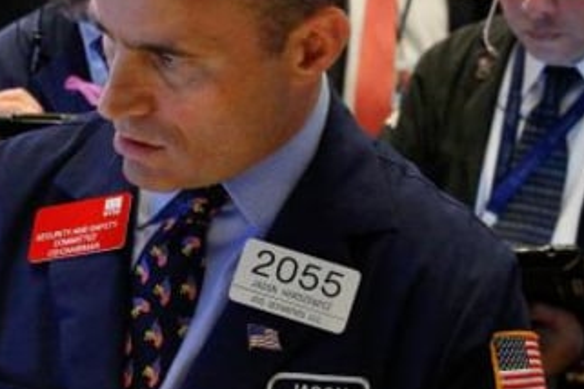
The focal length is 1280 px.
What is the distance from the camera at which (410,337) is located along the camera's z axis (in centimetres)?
130

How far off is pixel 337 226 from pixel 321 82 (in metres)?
0.17

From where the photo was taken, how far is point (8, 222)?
4.73ft

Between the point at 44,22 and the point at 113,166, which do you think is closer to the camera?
the point at 113,166

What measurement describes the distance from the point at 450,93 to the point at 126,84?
1184mm

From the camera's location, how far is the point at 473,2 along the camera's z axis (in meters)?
3.23

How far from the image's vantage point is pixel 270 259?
1.32 meters

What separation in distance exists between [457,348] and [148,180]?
36cm

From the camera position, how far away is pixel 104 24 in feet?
4.33

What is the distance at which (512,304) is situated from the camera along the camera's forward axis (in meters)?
1.33

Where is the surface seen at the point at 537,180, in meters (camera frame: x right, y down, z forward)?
(0.43, -0.02, 2.24)

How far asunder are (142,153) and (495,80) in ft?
3.81

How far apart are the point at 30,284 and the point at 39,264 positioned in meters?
0.02

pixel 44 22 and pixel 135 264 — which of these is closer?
pixel 135 264

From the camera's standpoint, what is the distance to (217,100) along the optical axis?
1306mm

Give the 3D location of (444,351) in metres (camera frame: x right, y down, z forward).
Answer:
(0.15, 0.16, 1.29)

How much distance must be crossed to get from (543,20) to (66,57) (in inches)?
32.9

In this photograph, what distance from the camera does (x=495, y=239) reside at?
139 cm

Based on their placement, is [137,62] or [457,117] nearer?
[137,62]

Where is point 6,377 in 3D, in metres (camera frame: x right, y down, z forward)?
(-0.30, 0.19, 1.39)

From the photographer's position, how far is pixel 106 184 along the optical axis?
1.45 m
